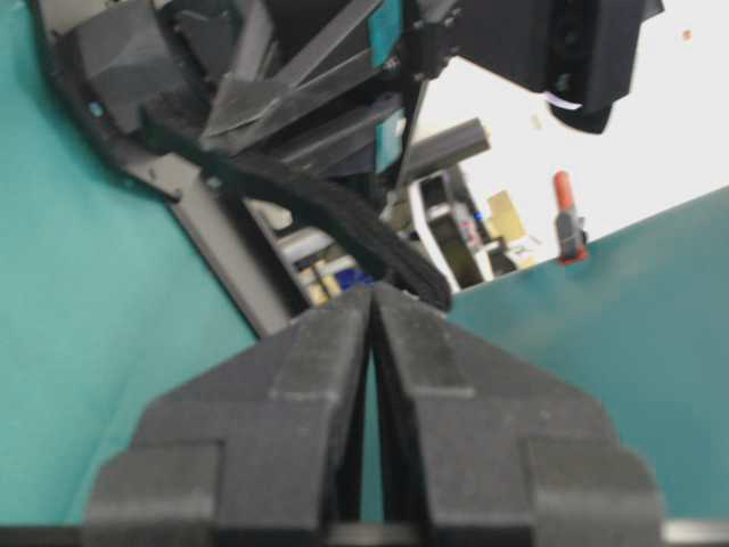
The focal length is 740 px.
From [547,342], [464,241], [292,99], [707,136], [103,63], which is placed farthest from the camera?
[707,136]

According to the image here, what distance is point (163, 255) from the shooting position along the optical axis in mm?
628

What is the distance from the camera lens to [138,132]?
2.027 ft

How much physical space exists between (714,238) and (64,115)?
626 millimetres

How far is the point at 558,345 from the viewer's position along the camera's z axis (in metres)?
0.734

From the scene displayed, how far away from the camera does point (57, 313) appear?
0.471 meters

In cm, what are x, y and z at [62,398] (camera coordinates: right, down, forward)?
(-17.8, 6.8, 44.3)

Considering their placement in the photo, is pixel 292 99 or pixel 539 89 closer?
pixel 292 99

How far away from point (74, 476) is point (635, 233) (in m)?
0.642

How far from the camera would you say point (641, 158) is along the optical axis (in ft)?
10.464

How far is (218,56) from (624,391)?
0.448 m

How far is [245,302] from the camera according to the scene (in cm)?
72.2

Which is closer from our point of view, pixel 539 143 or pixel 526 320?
pixel 526 320

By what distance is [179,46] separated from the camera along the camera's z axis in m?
0.592

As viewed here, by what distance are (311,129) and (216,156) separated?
0.057 meters

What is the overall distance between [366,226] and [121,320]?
35.1 centimetres

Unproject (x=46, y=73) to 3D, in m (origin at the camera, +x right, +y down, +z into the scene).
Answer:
(-0.237, -0.160, 0.559)

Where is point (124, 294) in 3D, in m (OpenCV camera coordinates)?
(-0.174, 0.007, 0.550)

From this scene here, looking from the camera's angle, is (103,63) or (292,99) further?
(103,63)

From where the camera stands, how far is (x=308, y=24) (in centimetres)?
28.3

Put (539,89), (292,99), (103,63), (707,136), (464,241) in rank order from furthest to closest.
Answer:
1. (707,136)
2. (464,241)
3. (103,63)
4. (539,89)
5. (292,99)

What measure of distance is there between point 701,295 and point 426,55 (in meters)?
0.490

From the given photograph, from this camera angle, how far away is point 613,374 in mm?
673
